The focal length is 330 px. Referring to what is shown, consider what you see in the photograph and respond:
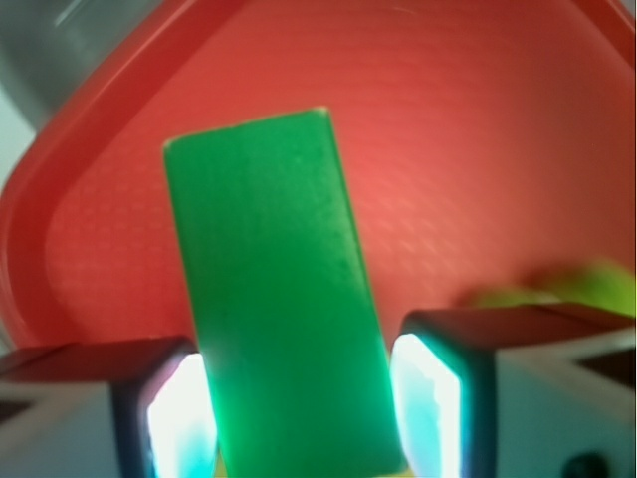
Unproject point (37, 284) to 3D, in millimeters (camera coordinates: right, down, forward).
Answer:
(-115, 18, 135)

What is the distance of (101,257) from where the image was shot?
0.135 metres

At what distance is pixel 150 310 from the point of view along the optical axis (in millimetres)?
133

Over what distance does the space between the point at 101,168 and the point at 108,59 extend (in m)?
0.044

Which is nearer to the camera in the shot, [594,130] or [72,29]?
[594,130]

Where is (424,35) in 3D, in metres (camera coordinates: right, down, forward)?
(0.050, -0.085, 0.129)

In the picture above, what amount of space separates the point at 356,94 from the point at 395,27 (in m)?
0.033

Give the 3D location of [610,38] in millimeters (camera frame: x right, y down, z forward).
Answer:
(138, -92, 124)

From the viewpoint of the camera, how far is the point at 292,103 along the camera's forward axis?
131 millimetres

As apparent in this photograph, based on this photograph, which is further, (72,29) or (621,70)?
(72,29)

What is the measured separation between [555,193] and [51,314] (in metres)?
0.214

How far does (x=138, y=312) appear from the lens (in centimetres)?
13.3

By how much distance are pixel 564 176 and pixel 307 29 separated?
12.0cm

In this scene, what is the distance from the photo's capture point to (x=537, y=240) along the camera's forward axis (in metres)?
0.123

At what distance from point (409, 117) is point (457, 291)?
0.232 ft

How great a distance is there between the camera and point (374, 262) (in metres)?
0.127

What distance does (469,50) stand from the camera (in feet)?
0.418

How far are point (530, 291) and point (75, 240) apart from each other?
188 millimetres

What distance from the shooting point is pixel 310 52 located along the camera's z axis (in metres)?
0.132

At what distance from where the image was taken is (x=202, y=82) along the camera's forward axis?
0.441 feet
